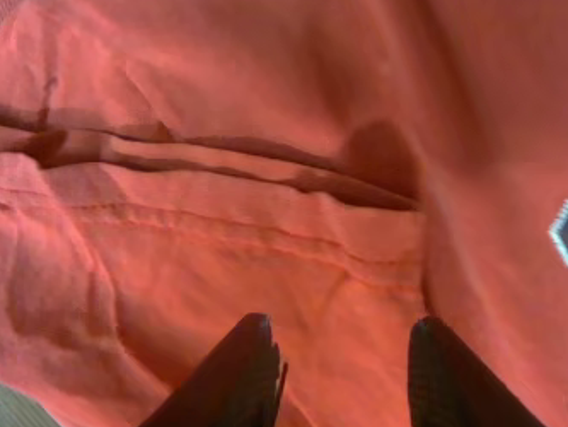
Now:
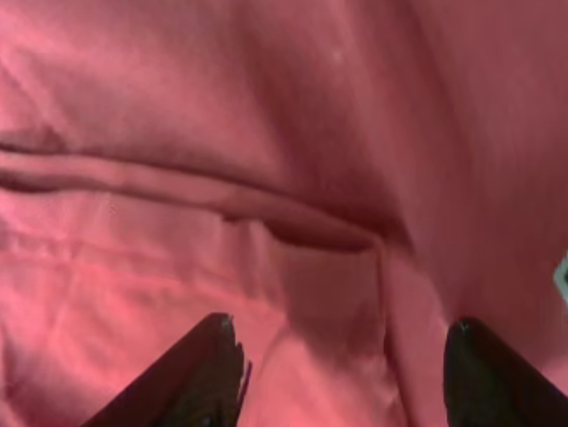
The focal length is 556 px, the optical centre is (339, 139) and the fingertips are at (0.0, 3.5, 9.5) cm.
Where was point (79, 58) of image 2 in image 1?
[186, 70]
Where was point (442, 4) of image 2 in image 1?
[465, 29]
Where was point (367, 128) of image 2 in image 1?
[408, 122]
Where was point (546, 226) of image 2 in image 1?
[543, 193]
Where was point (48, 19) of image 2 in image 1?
[167, 41]
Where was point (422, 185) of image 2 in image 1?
[450, 163]
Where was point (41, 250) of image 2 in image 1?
[152, 218]
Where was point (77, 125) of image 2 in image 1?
[182, 120]
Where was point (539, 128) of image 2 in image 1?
[537, 120]
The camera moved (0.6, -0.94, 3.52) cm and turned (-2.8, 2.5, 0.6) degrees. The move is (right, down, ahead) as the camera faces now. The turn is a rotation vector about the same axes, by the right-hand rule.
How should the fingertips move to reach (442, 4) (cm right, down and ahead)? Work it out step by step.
In image 1: (465, 29)
Lens distortion: small
With the camera's turn undone = (465, 29) rotated by (2.8, -2.5, -0.6) degrees = (440, 0)
Parallax in y = 0 - 4 = -4 px, too small to triangulate
Depth by eye ≈ 9.8 cm
Right of the camera = (x - centre x) * depth / focal length = (442 - 339) * 9.8 / 556 = 1.8 cm
Down from the camera = (y - centre y) * depth / focal length = (4 - 139) * 9.8 / 556 = -2.4 cm
From the fingertips = (right, down, depth) - fingertips = (1.8, -2.4, 9.8) - (0.0, 3.5, 9.5) = (1.8, -5.9, 0.3) cm
If I closed now, would that point be between the fingertips? no
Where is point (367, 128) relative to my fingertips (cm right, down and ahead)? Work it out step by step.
In image 1: (408, 122)
Lens distortion: small
With the camera's turn undone = (408, 122) rotated by (2.8, -2.5, -0.6) degrees = (383, 94)
Parallax in y = 94 - 128 = -34 px
Pixels from centre = 94 - 139 = -45 px
Depth = (focal length * move down - pixels from centre * move ahead) / parallax = (556 * (-0.94) - (-45) * 3.52) / (-34) = (-522.64 - (-158.4)) / (-34) = -364.24 / (-34) = 10.7 cm
Right of the camera = (x - centre x) * depth / focal length = (367 - 339) * 10.7 / 556 = 0.5 cm
Down from the camera = (y - centre y) * depth / focal length = (128 - 139) * 10.7 / 556 = -0.2 cm
From the fingertips = (right, down, depth) - fingertips = (0.5, -0.2, 10.7) - (0.0, 3.5, 9.5) = (0.5, -3.7, 1.2) cm
If I closed now, would that point be between the fingertips? no
